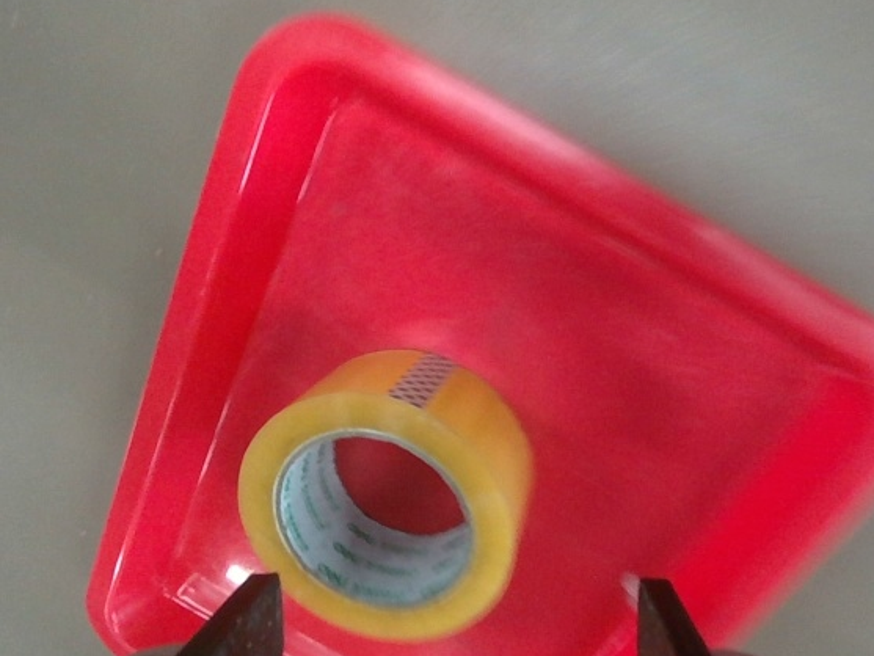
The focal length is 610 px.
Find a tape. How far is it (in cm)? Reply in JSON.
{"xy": [382, 581], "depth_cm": 26.3}
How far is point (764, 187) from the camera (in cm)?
21.7
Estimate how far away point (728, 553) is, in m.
0.250
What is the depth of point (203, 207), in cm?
22.3
